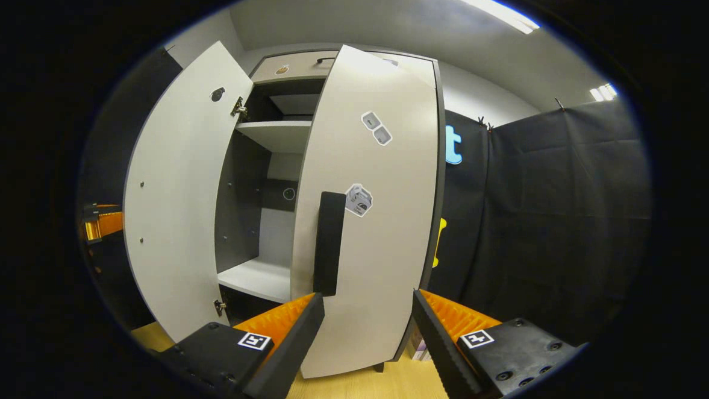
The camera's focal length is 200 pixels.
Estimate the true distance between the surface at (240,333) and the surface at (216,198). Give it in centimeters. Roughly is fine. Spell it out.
Forty-two centimetres
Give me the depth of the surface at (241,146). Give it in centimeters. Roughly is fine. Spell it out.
Forty-six centimetres
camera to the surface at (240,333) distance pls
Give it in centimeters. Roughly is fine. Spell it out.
Six centimetres
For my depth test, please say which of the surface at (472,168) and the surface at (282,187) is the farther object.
The surface at (472,168)
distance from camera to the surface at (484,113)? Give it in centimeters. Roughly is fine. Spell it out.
One hundred twelve centimetres
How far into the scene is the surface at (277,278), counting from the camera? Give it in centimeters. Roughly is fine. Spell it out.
Forty-seven centimetres
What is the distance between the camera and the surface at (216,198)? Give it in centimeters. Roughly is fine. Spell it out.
Thirty-seven centimetres
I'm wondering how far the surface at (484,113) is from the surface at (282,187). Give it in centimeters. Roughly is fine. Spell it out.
One hundred fifty-four centimetres
